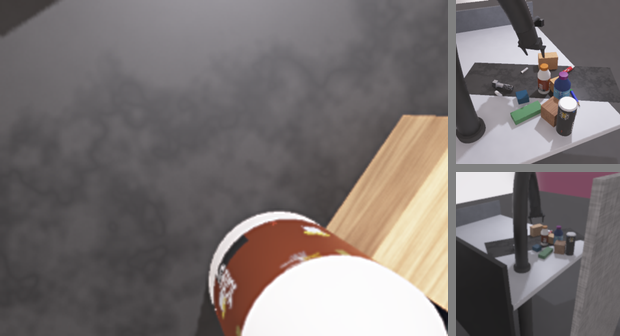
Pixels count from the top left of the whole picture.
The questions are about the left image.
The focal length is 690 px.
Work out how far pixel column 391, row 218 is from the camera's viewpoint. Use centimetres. About 20.3cm from the camera.
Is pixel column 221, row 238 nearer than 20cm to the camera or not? No.
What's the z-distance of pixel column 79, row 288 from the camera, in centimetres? Depth: 23.8cm.
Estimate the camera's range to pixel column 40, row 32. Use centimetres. I'd say 22.9cm.
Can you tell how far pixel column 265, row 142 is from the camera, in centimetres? Approximately 24.2cm.
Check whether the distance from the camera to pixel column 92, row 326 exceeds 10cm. Yes.
